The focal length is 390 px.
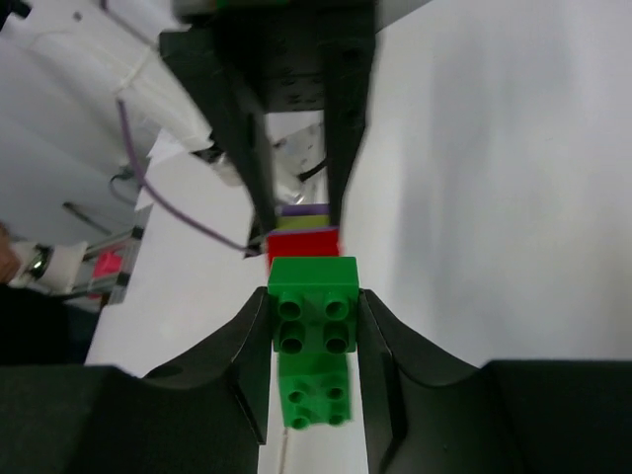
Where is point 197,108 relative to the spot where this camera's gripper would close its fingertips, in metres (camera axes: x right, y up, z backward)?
(-0.051, 0.079, -0.017)

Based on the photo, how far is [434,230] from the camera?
40.3cm

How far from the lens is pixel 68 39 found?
1.093 ft

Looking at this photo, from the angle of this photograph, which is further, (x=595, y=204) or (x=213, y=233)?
(x=213, y=233)

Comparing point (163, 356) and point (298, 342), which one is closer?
point (298, 342)

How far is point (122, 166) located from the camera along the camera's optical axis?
4.388 ft

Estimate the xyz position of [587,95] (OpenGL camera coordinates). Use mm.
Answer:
(241, 134, -351)

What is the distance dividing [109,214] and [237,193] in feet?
4.248

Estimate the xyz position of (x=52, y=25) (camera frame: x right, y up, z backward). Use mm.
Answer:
(-226, 181, -322)

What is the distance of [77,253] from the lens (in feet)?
3.387

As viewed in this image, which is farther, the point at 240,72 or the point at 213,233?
the point at 213,233

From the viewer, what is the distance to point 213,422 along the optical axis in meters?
0.061

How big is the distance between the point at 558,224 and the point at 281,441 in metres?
0.353

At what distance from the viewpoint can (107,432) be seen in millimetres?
37

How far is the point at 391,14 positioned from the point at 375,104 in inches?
6.81

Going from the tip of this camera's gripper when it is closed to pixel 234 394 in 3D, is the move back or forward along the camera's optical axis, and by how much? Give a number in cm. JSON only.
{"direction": "back", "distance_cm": 7.5}

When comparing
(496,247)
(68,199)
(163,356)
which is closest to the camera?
(496,247)

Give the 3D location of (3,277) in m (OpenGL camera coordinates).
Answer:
(-0.734, -0.083, -0.882)

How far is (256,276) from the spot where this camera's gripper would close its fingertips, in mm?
419

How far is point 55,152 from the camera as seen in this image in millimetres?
1274

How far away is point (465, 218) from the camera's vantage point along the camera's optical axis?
38.4cm

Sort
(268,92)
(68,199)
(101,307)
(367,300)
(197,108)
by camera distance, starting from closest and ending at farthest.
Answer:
(367,300) < (197,108) < (268,92) < (101,307) < (68,199)

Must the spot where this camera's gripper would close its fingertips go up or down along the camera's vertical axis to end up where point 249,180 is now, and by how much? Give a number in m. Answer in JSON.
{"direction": "up", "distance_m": 0.053}

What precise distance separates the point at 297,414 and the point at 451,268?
25.4 cm

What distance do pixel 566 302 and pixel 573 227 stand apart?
6.4 centimetres

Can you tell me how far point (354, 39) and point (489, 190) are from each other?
288mm

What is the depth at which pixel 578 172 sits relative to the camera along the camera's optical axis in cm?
33.2
